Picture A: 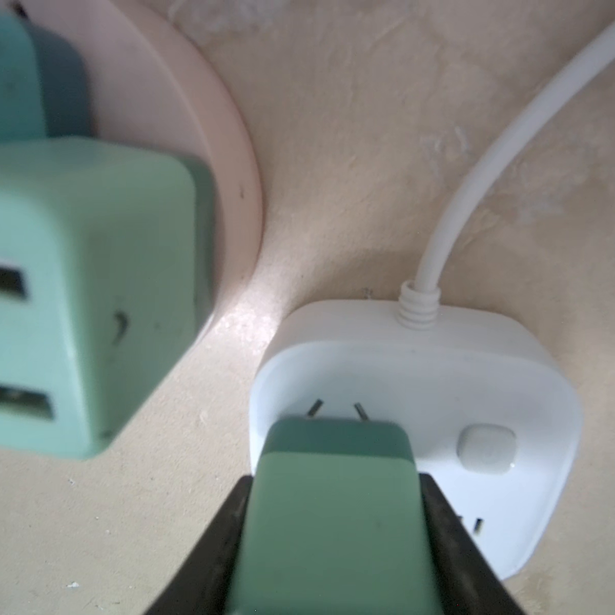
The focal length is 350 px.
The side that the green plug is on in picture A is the left.
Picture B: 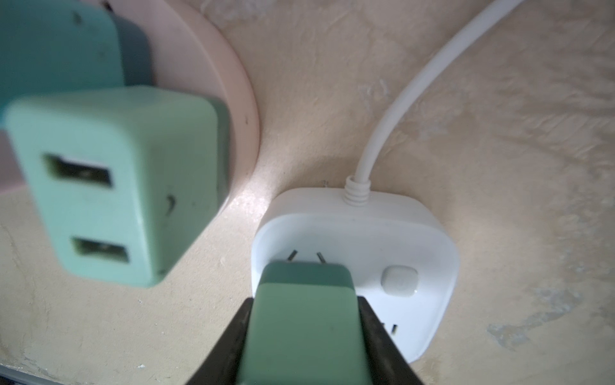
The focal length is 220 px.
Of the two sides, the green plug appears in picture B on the left.
